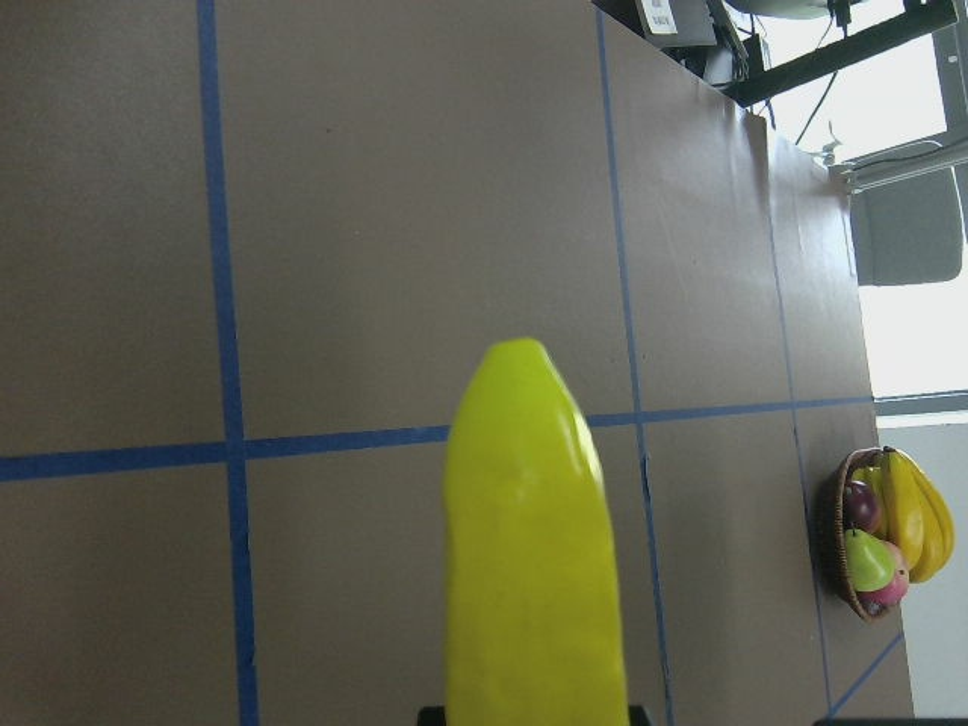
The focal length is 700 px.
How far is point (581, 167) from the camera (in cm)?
62.4
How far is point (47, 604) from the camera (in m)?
0.285
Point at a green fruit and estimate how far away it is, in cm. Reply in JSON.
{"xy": [868, 558], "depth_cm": 87.9}
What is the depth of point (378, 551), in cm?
41.0
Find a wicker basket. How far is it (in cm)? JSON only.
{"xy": [828, 513], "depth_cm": 93.3}
